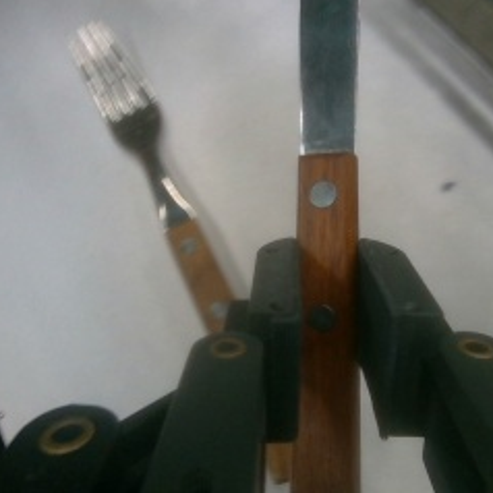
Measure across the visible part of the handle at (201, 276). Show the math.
True span ≈ 1.2 cm
Opposite edges: (187, 282), (218, 269)
Apparent span = √((218 - 187)² + (282 - 269)²) = 34 px
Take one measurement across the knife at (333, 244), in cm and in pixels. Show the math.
True span ≈ 1.0 cm
Opposite edges: (299, 244), (355, 244)
Apparent span = 355 - 299 = 56 px
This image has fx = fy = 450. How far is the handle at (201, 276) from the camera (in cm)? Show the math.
Distance = focal length · true span / apparent span = 450 · 1.2 / 34 = 15.9 cm
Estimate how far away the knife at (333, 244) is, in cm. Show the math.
Distance = focal length · true span / apparent span = 450 · 1.0 / 56 = 8.0 cm
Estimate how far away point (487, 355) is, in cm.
6.5
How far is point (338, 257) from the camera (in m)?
0.084
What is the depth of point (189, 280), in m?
0.165
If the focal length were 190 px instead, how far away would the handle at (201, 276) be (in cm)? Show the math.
Distance = focal length · true span / apparent span = 190 · 1.2 / 34 = 6.7 cm
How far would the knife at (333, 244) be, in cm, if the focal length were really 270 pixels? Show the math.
Distance = focal length · true span / apparent span = 270 · 1.0 / 56 = 4.8 cm
